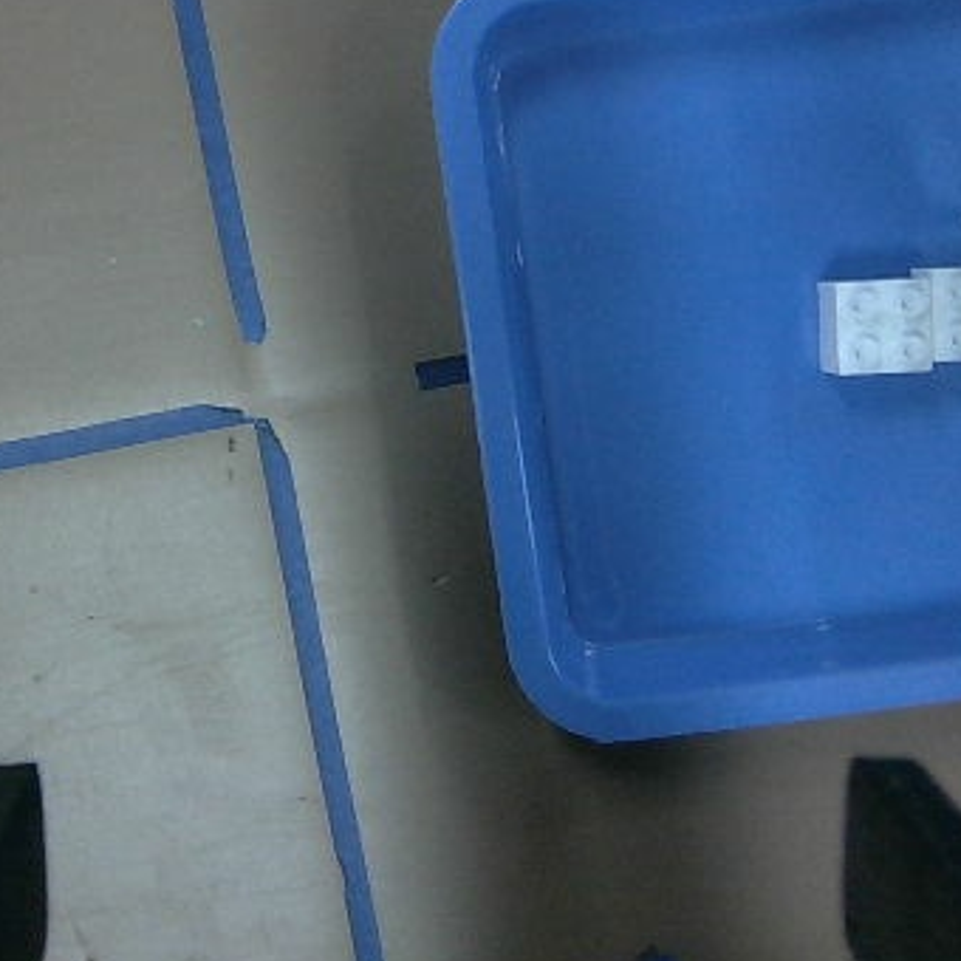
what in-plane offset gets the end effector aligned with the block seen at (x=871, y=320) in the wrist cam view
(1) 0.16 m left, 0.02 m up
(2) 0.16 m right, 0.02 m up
2
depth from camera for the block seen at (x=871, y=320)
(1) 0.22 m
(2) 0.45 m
2
